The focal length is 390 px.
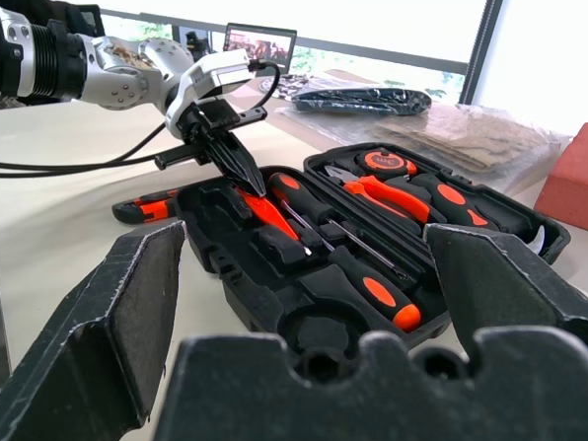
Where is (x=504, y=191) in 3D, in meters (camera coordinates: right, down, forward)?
(0.245, -0.033, 0.459)

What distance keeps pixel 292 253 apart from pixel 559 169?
309mm

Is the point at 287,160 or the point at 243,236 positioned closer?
the point at 243,236

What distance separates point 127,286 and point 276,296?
0.677 ft

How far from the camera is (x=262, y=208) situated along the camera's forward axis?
0.358 m

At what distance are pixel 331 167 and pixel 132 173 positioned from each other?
0.760ft

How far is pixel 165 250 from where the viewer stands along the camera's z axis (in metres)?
0.084

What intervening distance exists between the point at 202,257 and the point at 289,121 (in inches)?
15.48

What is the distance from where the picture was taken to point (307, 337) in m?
0.241

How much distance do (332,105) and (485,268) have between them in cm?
61.2

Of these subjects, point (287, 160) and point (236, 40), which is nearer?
point (287, 160)

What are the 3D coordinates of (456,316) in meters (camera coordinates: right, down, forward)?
(0.037, 0.022, 0.089)

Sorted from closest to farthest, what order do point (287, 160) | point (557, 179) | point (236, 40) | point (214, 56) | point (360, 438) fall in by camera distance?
1. point (360, 438)
2. point (214, 56)
3. point (557, 179)
4. point (287, 160)
5. point (236, 40)

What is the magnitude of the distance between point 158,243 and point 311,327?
18.4cm

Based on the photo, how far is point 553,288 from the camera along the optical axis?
64mm

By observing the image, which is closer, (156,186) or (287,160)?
(156,186)

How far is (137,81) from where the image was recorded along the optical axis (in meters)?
0.357

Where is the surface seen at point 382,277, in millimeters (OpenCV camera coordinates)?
(63, 41, 281)

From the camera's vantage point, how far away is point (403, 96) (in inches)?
25.01

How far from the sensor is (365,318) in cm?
24.9

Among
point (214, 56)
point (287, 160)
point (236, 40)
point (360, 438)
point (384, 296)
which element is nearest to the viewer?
point (360, 438)

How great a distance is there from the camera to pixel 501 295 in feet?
0.234

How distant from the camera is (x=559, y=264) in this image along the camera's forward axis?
35.3 cm
